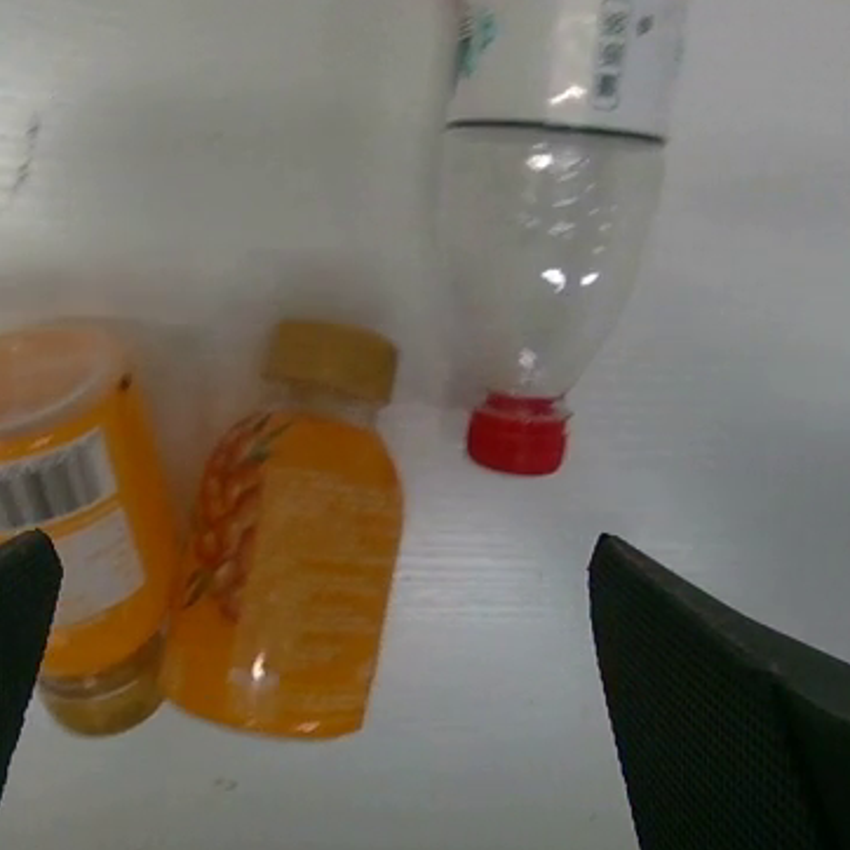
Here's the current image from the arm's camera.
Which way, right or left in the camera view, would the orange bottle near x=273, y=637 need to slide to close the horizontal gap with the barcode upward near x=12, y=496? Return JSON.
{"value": "left"}
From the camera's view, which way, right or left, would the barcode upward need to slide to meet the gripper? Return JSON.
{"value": "right"}
